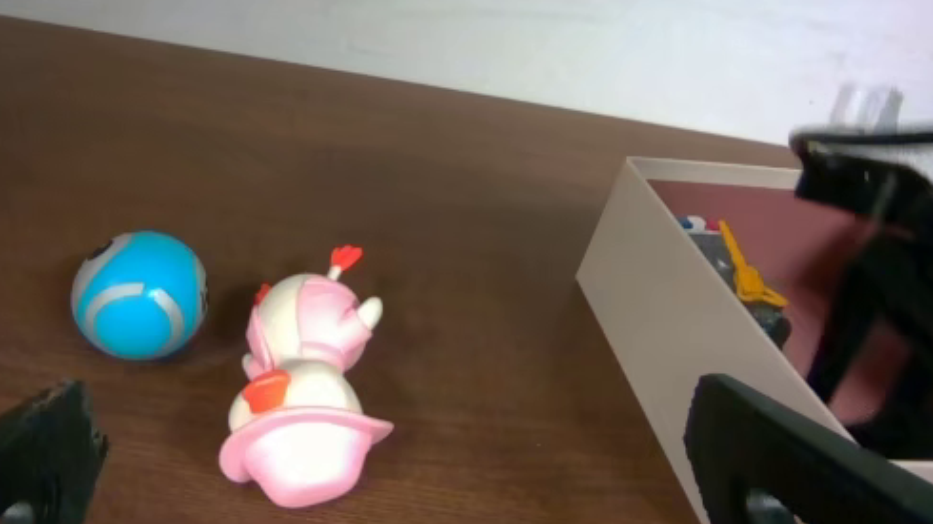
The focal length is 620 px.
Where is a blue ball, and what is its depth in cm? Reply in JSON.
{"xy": [139, 292], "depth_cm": 26.4}
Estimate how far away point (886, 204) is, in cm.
24.1
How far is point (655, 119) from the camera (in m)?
0.64
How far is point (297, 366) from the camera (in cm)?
24.8
